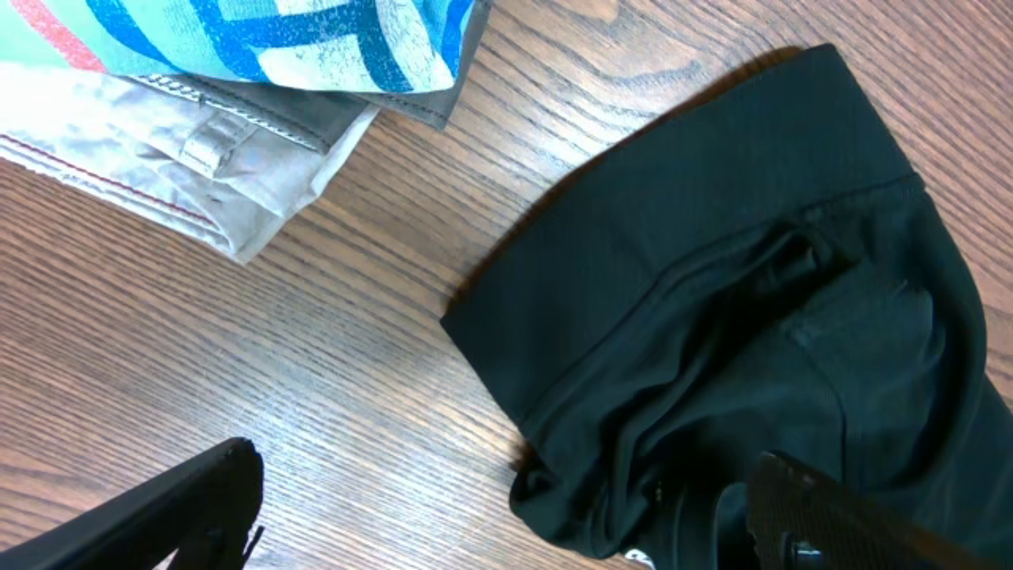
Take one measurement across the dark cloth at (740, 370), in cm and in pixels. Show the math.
Real size ~ 18.5 cm
Edges: (534, 449), (972, 283)
Size in pixels = sqrt((972 - 534)**2 + (449 - 283)**2) = 468 px
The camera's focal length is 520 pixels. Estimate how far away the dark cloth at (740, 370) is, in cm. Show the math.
Distance from the camera = focal length * real size / size in pixels = 520 * 18.5 / 468 = 20.6 cm
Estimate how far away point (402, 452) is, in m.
0.233
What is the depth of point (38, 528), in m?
0.224
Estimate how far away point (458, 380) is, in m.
0.227
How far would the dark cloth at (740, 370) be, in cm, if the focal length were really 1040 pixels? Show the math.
Distance from the camera = focal length * real size / size in pixels = 1040 * 18.5 / 468 = 41.1 cm
